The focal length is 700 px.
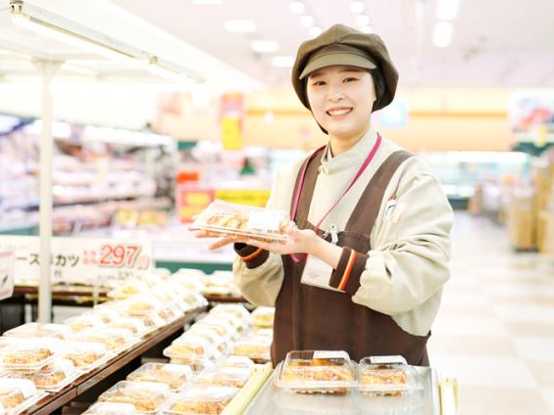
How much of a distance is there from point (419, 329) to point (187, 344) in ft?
5.83

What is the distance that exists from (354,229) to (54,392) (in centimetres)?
139

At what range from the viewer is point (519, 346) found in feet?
23.5

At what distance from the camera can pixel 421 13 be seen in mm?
10494

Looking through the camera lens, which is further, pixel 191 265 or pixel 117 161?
pixel 117 161

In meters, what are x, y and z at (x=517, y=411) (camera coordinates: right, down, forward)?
(1.80, 1.53, 5.22)

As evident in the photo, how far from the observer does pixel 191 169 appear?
53.3 feet

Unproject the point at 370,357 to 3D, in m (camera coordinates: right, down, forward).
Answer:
(0.27, 0.44, 2.03)

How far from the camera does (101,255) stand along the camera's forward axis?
4.75m

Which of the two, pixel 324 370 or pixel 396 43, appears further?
pixel 396 43

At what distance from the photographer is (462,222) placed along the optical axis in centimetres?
2494

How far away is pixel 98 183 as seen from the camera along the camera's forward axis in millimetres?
14712

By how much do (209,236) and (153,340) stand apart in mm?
1806

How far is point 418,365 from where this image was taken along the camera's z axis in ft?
7.19

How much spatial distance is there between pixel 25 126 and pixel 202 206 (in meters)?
5.58

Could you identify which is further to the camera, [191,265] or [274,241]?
[191,265]

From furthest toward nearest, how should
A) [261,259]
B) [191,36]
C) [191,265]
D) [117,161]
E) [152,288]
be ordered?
[117,161], [191,36], [191,265], [152,288], [261,259]

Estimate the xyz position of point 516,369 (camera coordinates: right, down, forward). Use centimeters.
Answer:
(218, 148, 635)

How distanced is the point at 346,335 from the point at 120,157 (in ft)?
48.0

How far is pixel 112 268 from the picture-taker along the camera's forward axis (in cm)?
477

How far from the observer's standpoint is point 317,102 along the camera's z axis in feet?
7.18

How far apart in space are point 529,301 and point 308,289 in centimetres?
829

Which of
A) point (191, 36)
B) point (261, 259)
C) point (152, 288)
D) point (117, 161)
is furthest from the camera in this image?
point (117, 161)
